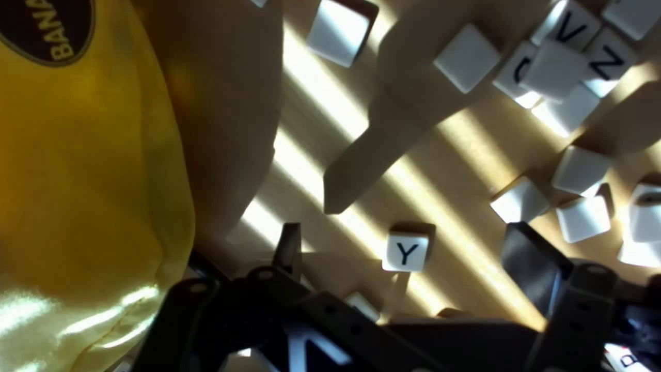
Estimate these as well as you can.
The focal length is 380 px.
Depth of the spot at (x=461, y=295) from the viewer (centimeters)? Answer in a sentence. The spot at (x=461, y=295) is at a depth of 18.6 cm.
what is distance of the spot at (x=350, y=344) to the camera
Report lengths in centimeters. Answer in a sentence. The spot at (x=350, y=344) sits 8.0 cm from the camera.
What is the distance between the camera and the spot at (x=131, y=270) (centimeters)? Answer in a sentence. The range from the camera to the spot at (x=131, y=270) is 13.4 cm.
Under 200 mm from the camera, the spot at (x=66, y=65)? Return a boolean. true
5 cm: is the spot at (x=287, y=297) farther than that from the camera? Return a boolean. true
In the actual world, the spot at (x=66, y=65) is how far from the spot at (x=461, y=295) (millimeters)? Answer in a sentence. The real-world distance between the spot at (x=66, y=65) and the spot at (x=461, y=295) is approximately 183 mm.
